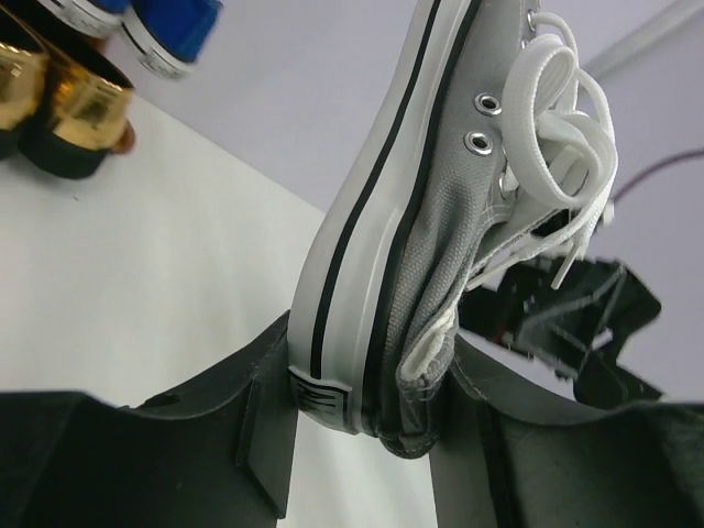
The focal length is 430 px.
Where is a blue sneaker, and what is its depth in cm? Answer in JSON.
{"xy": [167, 32], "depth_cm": 34.4}
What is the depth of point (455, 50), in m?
0.13
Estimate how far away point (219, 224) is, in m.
0.61
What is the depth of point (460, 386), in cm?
8.4
